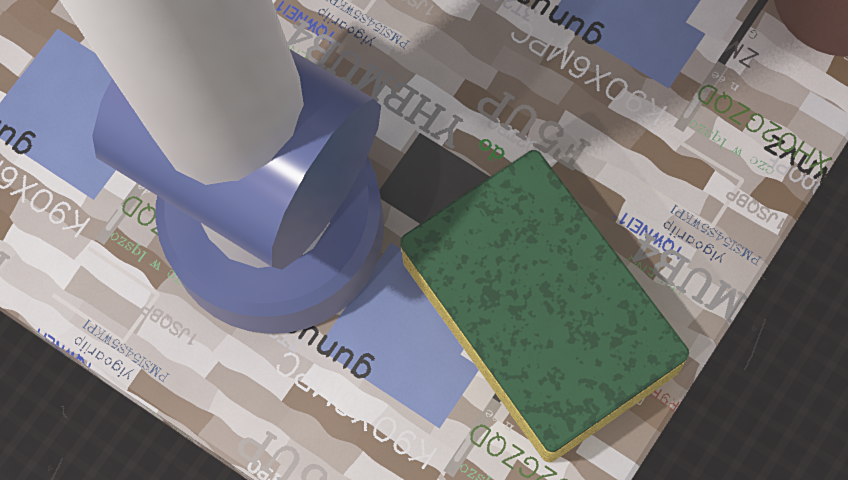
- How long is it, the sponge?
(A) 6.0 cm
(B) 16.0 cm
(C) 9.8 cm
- C
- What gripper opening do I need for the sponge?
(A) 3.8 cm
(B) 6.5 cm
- B
